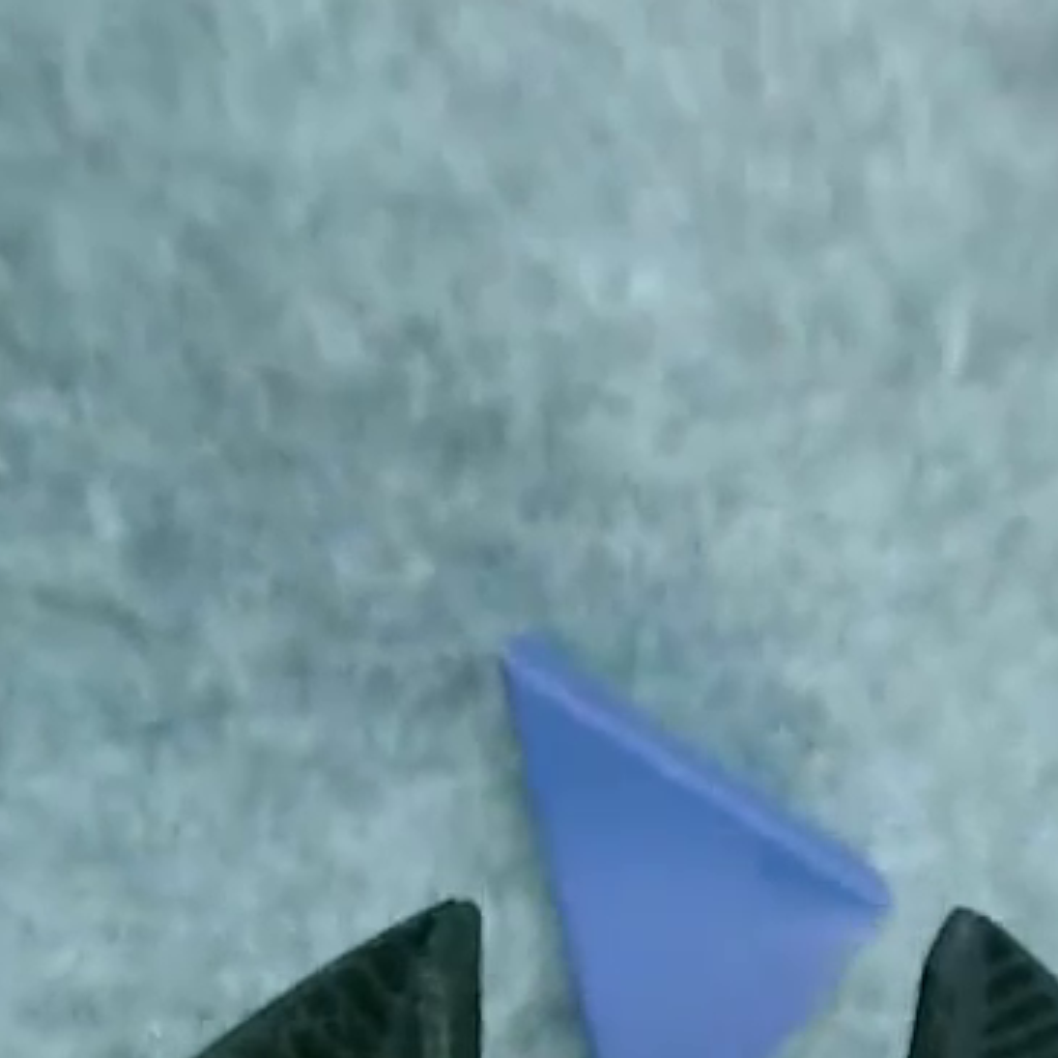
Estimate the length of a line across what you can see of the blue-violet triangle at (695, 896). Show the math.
Real span ≈ 3.1 cm
Edges: (563, 927), (862, 858)
Span in pixels = √((862 − 563)² + (927 − 858)²) = 307 px
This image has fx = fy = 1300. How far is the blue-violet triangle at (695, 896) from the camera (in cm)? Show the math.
Distance from the camera = focal length × real span / span in pixels = 1300 × 3.1 / 307 = 13.1 cm
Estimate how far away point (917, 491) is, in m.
0.130
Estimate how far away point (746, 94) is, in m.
0.122
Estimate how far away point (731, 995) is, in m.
0.134
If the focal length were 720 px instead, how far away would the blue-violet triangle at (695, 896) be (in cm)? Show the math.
Distance from the camera = focal length × real span / span in pixels = 720 × 3.1 / 307 = 7.3 cm
